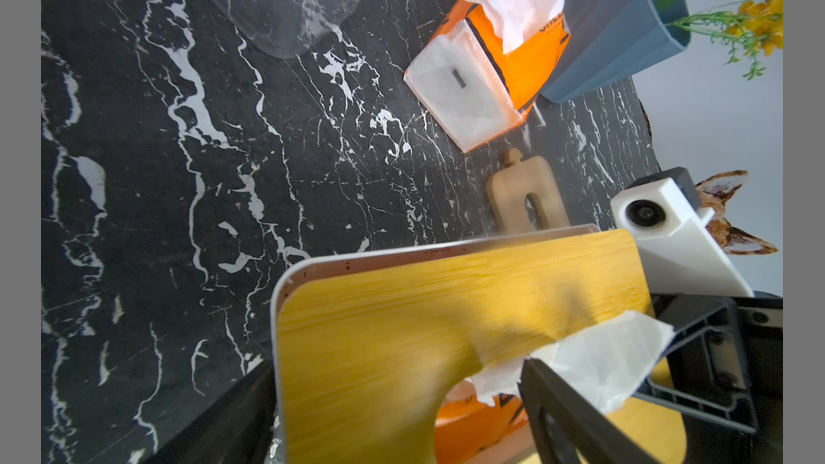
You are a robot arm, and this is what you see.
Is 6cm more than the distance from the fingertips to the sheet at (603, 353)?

No.

